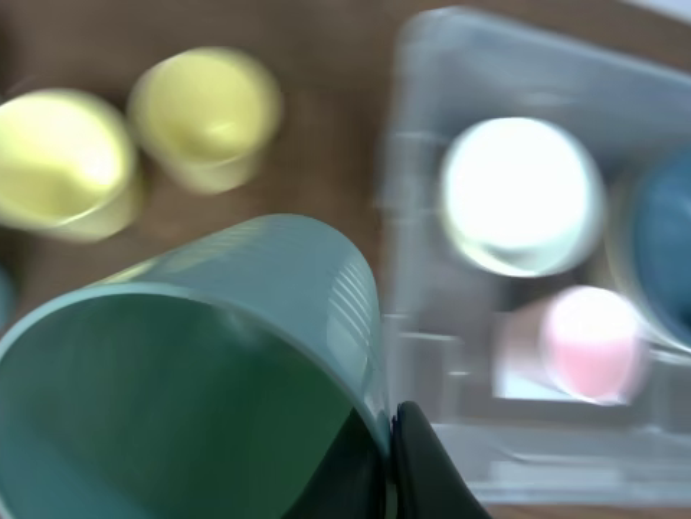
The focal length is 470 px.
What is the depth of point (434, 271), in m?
0.393
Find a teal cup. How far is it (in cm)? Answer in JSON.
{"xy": [173, 387], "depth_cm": 13.5}
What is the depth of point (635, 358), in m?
0.319
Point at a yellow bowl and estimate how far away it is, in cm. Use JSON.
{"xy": [45, 173], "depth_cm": 30.4}
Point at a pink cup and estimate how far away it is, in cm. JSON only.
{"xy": [572, 348], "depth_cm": 31.5}
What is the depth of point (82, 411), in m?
0.108
